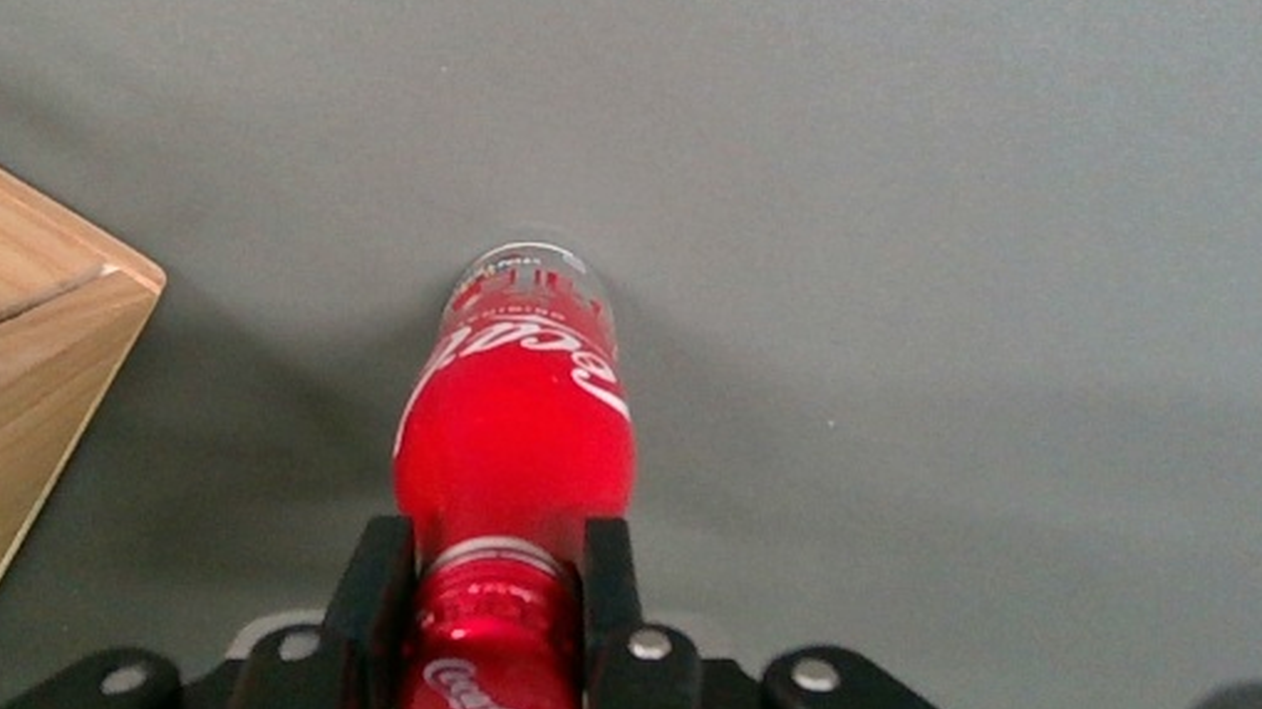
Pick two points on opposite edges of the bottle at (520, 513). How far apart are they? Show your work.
Actual size ≈ 4.3 cm
Edges: (402, 513), (623, 513)
Apparent size = 623 - 402 = 221 px
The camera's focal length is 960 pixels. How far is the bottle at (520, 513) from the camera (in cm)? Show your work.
Distance from the camera = focal length * actual size / apparent size = 960 * 4.3 / 221 = 18.7 cm
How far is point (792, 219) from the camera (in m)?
0.302
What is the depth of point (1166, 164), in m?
0.299
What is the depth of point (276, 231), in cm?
30.3
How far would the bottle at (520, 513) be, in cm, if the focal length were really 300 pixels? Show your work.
Distance from the camera = focal length * actual size / apparent size = 300 * 4.3 / 221 = 5.8 cm
